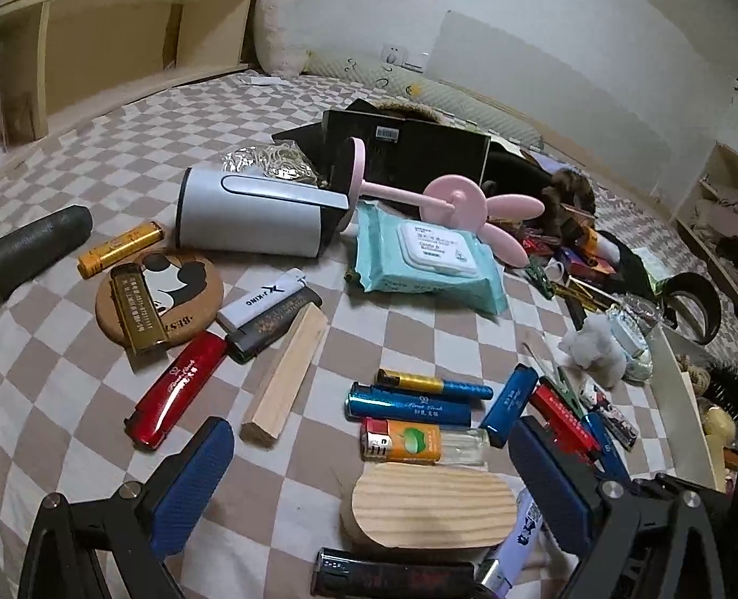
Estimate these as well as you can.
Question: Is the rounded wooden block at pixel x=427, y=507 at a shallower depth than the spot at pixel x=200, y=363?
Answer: yes

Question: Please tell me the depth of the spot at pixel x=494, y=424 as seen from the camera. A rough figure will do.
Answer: about 0.19 meters

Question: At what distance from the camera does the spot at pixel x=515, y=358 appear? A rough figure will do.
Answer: about 0.26 meters

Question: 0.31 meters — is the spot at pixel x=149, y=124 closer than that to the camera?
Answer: no

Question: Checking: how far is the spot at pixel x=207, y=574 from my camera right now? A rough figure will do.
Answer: about 0.09 meters

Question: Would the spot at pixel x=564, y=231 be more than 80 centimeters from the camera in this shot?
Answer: no

